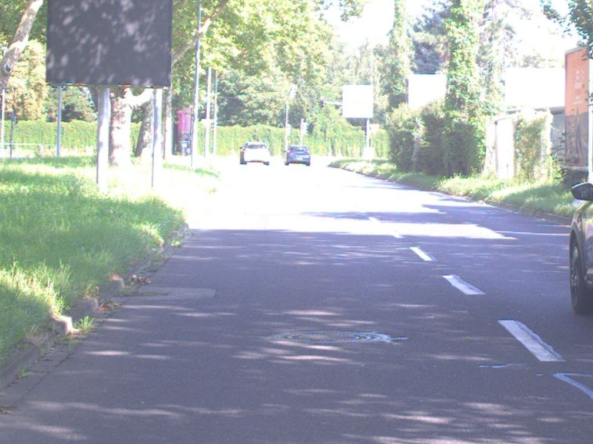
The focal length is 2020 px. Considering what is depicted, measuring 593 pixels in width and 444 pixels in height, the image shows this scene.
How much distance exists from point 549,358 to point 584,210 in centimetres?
2555

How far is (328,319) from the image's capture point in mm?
16734

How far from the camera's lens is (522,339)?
49.5ft

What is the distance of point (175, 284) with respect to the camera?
20.3 metres

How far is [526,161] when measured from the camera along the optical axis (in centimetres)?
5808

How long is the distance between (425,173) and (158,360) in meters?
64.9

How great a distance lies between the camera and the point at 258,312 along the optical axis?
1732 cm

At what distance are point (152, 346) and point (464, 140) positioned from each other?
53.2m

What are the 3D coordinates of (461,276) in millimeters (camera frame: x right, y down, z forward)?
(1795, 590, 21963)

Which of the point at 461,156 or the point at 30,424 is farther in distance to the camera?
the point at 461,156

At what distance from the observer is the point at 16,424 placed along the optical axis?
34.7 ft

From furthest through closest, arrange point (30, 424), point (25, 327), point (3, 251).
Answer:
point (3, 251)
point (25, 327)
point (30, 424)

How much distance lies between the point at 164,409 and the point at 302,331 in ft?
15.6

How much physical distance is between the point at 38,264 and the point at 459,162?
189 feet

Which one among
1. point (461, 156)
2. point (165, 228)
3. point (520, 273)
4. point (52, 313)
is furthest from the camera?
point (461, 156)

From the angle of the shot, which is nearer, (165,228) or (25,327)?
(25,327)

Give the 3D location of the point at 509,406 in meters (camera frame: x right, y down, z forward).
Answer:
(1.19, 1.03, 11.31)

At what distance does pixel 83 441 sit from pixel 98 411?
1110 mm

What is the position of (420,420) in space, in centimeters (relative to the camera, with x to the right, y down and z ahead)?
(66, 105, 1075)

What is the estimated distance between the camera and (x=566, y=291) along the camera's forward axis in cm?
1977

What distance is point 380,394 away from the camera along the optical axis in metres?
11.9

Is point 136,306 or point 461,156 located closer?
point 136,306

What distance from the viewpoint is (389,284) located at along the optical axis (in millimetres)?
20602
